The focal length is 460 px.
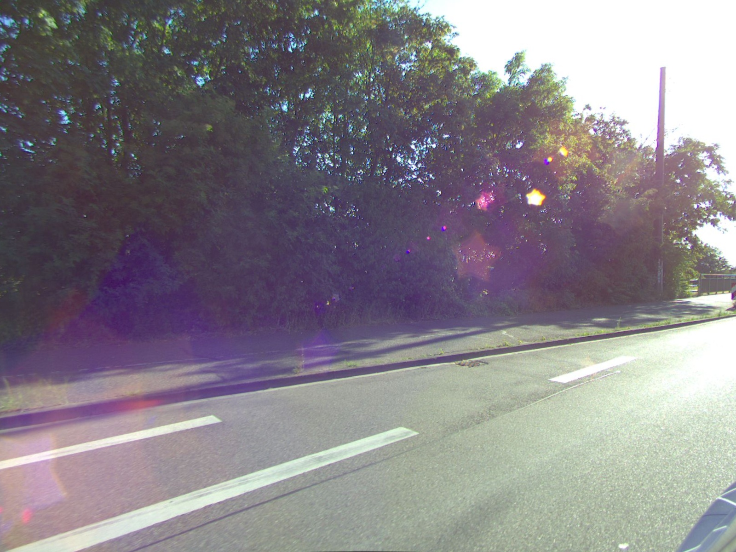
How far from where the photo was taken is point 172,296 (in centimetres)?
941

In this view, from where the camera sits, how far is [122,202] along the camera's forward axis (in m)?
8.23

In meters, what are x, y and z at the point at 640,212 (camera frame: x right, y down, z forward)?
(11.87, -2.65, 19.95)

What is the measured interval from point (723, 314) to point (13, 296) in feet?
65.2

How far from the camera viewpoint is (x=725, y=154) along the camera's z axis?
26.5 metres

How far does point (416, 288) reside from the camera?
12.7 meters

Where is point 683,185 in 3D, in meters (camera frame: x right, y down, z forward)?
(18.51, -5.11, 26.82)

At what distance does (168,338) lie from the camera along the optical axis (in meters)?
8.62

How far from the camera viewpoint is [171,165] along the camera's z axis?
837 cm

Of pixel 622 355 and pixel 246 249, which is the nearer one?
pixel 622 355

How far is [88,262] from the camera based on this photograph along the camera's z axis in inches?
316

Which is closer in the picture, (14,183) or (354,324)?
(14,183)

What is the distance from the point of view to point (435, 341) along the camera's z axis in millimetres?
9024

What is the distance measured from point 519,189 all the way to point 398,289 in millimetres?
7715

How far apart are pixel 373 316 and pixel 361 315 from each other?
1.57 ft

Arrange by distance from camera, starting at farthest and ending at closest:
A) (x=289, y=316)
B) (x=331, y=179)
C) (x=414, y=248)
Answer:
1. (x=414, y=248)
2. (x=331, y=179)
3. (x=289, y=316)

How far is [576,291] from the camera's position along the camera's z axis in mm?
17429

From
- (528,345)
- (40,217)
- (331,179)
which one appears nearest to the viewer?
(40,217)

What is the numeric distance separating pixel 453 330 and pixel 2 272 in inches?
347

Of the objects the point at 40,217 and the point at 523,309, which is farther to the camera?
the point at 523,309

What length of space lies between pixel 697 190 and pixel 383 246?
77.6 ft

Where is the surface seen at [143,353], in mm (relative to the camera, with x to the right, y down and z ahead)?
(-3586, 1190, 7287)

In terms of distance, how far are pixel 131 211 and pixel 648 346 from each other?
10.5 m
